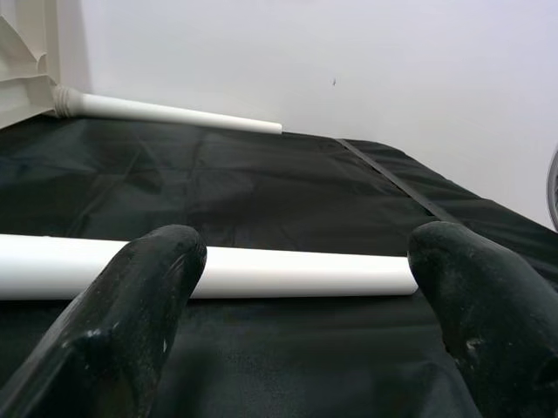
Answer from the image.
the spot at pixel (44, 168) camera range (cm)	35.5
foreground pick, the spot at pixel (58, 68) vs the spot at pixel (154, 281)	spot at pixel (154, 281)
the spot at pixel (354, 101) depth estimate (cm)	69.2
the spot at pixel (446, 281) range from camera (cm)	8.1
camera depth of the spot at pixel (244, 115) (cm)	66.7
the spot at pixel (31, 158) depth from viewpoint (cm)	37.4
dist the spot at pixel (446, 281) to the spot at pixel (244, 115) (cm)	62.3
